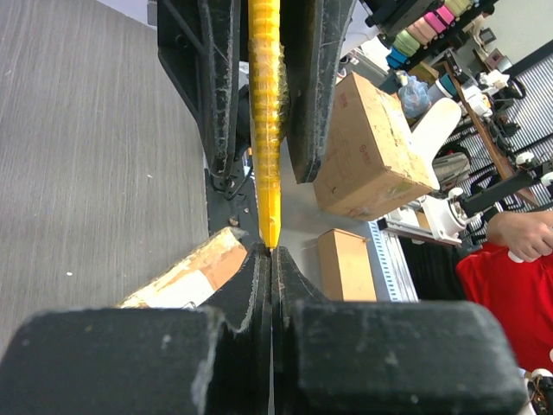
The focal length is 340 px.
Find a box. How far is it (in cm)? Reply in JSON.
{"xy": [346, 272], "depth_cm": 64.0}
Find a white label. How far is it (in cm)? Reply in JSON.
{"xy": [187, 293], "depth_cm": 39.5}
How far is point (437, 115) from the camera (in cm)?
238.8
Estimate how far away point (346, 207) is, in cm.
75.0
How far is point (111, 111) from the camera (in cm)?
53.1
